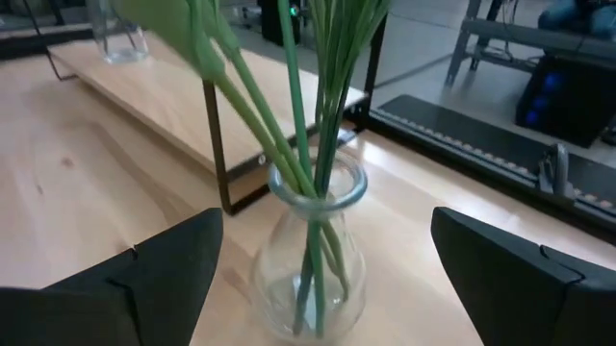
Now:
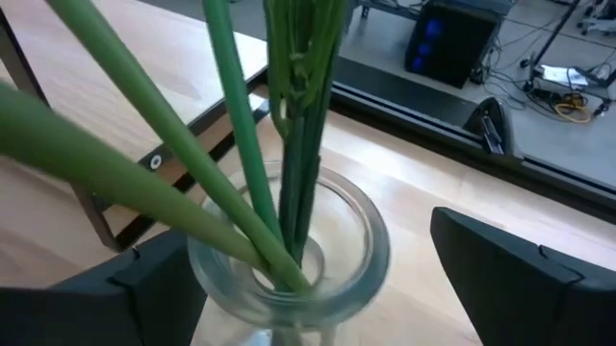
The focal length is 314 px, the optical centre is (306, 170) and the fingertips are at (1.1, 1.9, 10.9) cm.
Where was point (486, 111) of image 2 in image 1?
[548, 156]
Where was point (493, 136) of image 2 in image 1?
[548, 178]
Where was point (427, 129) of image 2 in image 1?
[488, 168]
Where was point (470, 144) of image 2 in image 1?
[524, 183]
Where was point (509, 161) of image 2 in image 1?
[562, 201]
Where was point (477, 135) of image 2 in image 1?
[535, 176]
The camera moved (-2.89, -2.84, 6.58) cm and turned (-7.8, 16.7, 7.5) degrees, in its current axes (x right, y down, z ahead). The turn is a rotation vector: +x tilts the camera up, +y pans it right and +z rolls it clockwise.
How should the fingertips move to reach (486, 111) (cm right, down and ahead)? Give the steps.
In image 1: (548, 156)
Lens distortion: small
With the camera's turn undone = (548, 156) rotated by (7.8, -16.7, -7.5) degrees = (424, 96)
Parallax in x = 424 - 486 = -62 px
Pixels from centre = 424 - 306 = 118 px
Depth = (focal length * move right - pixels from centre * move ahead) / parallax = (314 * (-2.89) - 118 * 6.58) / (-62) = (-907.46 - 776.44) / (-62) = -1683.9 / (-62) = 27.2 cm
Right of the camera: about 15.9 cm
Down from the camera: about -5.1 cm
From the fingertips = (right, down, depth) - fingertips = (15.9, -5.1, 27.2) - (1.1, 1.9, 10.9) = (14.8, -7.0, 16.3) cm
Would closing now pinch that exact spot? no
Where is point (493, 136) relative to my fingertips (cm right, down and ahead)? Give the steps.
In image 1: (548, 178)
Lens distortion: small
With the camera's turn undone = (548, 178) rotated by (7.8, -16.7, -7.5) degrees = (425, 115)
Parallax in x = 425 - 493 = -68 px
Pixels from centre = 425 - 306 = 119 px
Depth = (focal length * move right - pixels from centre * move ahead) / parallax = (314 * (-2.89) - 119 * 6.58) / (-68) = (-907.46 - 783.02) / (-68) = -1690.48 / (-68) = 24.9 cm
Right of the camera: about 15.0 cm
Down from the camera: about -2.7 cm
From the fingertips = (right, down, depth) - fingertips = (15.0, -2.7, 24.9) - (1.1, 1.9, 10.9) = (13.9, -4.6, 14.0) cm
Would closing now pinch that exact spot? no
